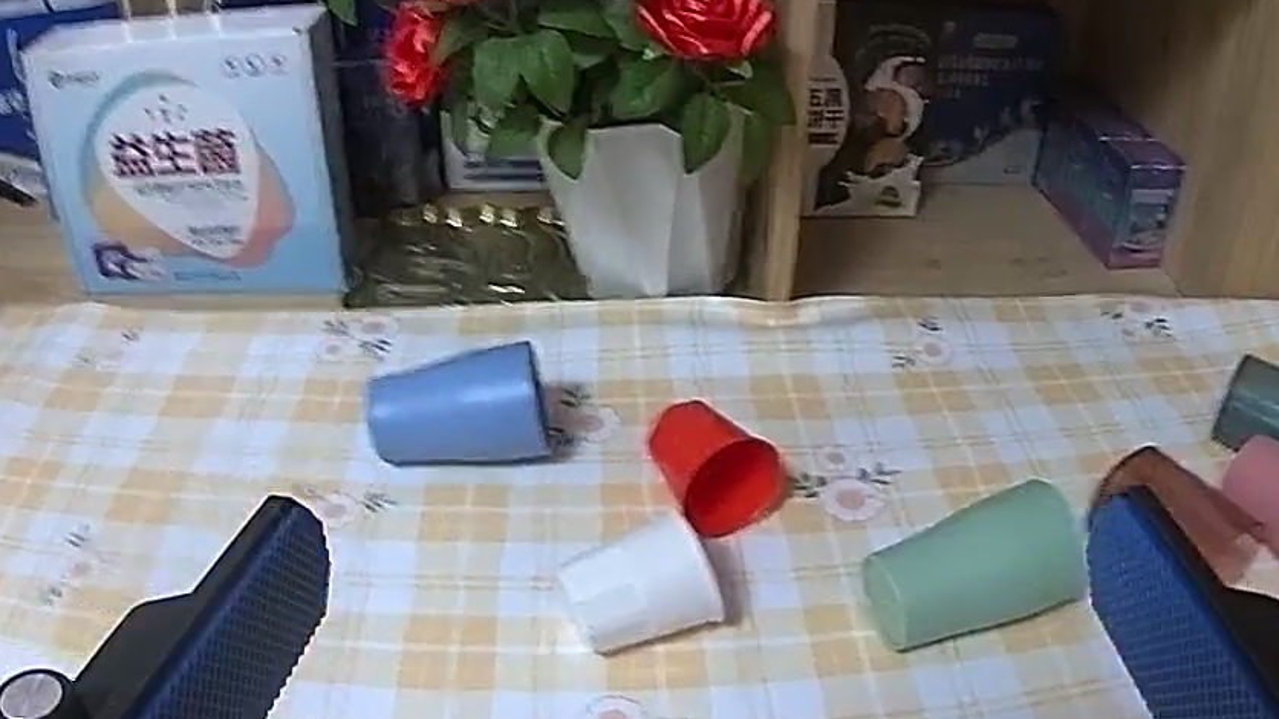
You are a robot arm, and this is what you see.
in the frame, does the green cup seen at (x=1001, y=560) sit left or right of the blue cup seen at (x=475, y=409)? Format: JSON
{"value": "right"}
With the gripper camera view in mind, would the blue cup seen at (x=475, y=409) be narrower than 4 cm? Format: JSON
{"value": false}
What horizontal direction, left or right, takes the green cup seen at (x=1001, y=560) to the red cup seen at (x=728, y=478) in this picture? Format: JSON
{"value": "left"}
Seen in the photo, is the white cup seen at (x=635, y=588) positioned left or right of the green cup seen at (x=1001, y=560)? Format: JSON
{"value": "left"}
